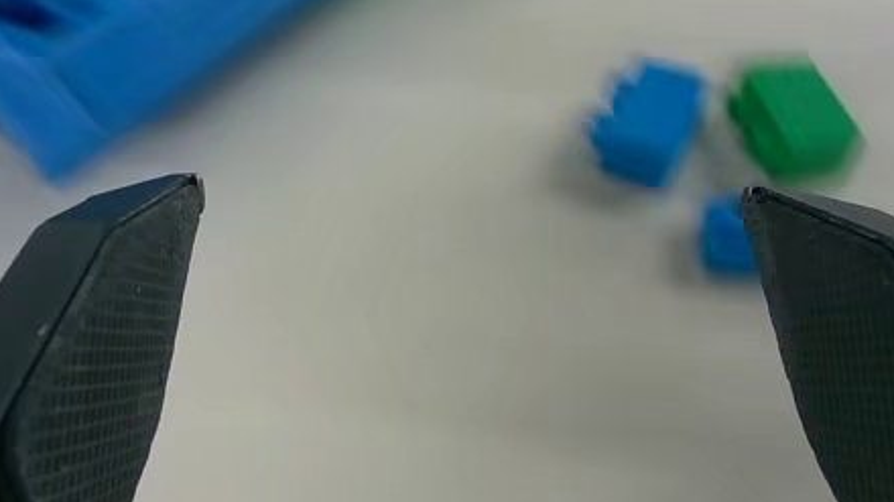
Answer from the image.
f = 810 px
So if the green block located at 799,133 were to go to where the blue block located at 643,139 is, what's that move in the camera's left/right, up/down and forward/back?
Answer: Left: 1.4 inches, down: 0.1 inches, forward: 0.3 inches
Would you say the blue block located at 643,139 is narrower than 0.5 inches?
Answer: No
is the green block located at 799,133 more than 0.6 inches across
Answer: Yes
